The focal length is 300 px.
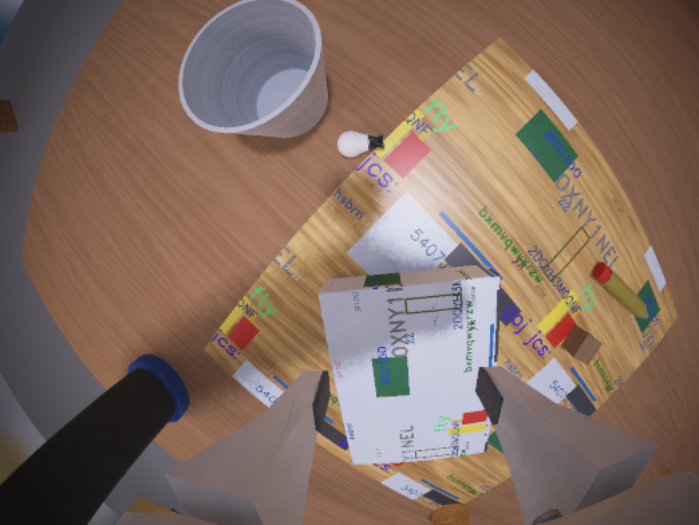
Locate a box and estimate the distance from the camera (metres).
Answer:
[413,360], 0.213 metres

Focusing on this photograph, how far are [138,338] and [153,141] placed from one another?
224 millimetres

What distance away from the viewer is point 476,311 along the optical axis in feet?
0.65

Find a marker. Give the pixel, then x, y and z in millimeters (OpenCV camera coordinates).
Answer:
[620, 289], at (250, 25, 198)

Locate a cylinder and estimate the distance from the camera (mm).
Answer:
[451,524], 262 mm

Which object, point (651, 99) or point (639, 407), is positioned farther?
point (639, 407)

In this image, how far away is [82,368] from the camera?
130.7cm

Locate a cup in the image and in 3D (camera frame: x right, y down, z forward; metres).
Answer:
(256,70), at (-0.076, -0.151, 0.197)

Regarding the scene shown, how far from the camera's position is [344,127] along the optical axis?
222 millimetres

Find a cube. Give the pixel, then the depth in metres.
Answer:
(581, 344), 0.206 metres

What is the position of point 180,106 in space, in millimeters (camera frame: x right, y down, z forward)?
(-166, -150, 234)

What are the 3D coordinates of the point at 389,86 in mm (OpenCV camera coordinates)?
(29, -140, 210)

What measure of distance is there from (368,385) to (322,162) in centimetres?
17.9

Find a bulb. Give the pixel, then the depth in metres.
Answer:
[358, 143], 0.205 metres

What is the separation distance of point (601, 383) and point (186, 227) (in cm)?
47.1

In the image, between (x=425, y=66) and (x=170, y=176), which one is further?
(x=170, y=176)

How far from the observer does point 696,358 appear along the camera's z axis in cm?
20.8

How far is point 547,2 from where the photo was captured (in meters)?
0.17

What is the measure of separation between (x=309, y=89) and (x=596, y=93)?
0.851ft

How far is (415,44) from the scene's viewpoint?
19.9 centimetres

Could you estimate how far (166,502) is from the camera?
5.036 ft

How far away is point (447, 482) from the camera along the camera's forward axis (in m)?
0.28
